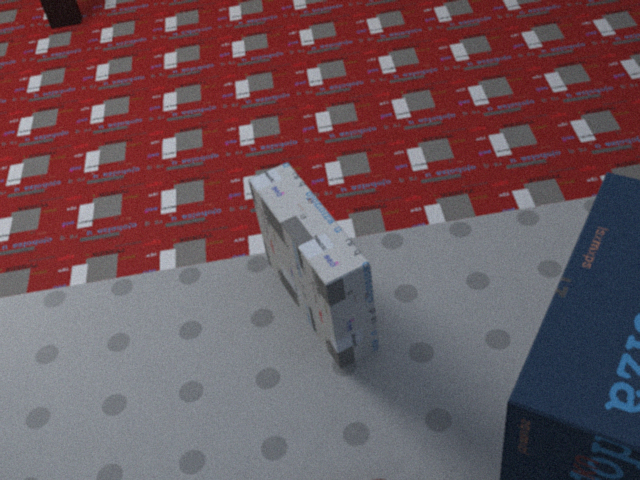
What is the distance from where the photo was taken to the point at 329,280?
383mm

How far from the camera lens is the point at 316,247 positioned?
1.307 ft

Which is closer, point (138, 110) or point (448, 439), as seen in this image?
point (448, 439)

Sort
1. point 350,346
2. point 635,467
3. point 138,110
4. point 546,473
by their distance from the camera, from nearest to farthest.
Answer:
point 635,467, point 546,473, point 350,346, point 138,110

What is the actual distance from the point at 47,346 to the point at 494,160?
151.2 cm

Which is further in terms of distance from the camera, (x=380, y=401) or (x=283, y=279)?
(x=283, y=279)

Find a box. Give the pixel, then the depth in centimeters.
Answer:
(317, 264), 39.1 centimeters

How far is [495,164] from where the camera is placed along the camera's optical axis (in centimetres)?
184.0

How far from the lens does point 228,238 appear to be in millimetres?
1778

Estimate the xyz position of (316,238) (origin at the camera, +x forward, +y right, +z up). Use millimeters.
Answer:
(403, -2, 1)

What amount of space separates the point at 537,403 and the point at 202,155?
182.1 centimetres

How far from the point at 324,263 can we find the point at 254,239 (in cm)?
138.4

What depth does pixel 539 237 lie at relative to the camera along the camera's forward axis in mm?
481

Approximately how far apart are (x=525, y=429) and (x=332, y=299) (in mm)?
176

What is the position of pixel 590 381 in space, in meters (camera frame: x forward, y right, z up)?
(0.220, 0.074, -0.039)

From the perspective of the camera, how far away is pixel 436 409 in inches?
16.15

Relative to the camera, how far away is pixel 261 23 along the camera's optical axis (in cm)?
237.3

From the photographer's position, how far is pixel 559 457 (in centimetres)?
22.6
